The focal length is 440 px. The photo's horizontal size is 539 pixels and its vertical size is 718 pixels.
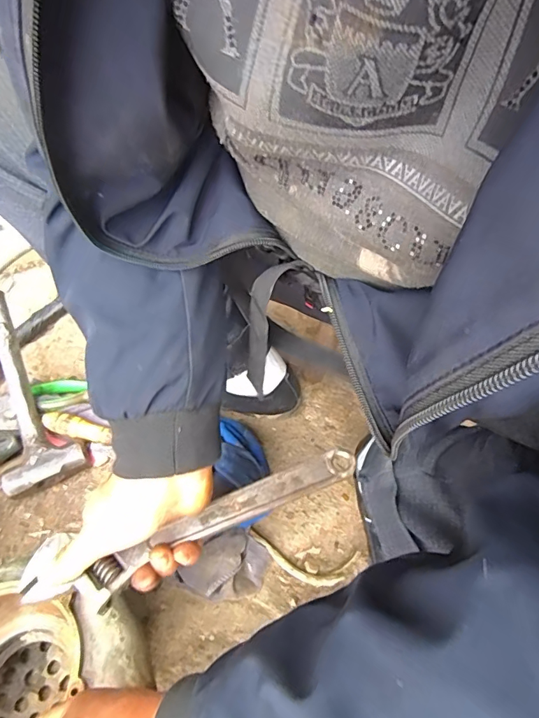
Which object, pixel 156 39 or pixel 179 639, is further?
pixel 179 639

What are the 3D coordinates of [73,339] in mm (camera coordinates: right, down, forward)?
(-336, -32, 747)

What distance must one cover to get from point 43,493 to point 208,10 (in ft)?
1.923

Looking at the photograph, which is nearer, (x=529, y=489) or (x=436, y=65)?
(x=436, y=65)

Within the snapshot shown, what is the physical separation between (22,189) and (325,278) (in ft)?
0.976

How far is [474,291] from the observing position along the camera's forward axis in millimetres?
114

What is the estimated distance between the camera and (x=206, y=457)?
1.046 ft

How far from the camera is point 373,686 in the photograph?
0.134m

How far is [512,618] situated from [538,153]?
111 millimetres

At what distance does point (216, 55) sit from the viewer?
15.4cm

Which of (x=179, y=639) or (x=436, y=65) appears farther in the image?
(x=179, y=639)

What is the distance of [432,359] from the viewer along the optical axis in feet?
0.436

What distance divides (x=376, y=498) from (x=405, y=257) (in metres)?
0.315

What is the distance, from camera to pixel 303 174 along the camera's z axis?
196 mm

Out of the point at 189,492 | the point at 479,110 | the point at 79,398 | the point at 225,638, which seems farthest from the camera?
the point at 79,398

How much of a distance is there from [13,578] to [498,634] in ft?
1.418

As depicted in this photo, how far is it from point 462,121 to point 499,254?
71 millimetres

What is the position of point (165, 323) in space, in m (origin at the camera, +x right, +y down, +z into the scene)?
(-0.068, -0.023, 0.289)

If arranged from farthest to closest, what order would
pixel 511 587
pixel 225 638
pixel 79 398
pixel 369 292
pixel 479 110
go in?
1. pixel 79 398
2. pixel 225 638
3. pixel 369 292
4. pixel 479 110
5. pixel 511 587

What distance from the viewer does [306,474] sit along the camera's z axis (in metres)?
0.403

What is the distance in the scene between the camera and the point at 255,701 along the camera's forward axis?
163 mm

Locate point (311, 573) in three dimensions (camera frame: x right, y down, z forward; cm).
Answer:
(4.9, 24.9, 51.0)

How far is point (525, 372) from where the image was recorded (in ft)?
0.345
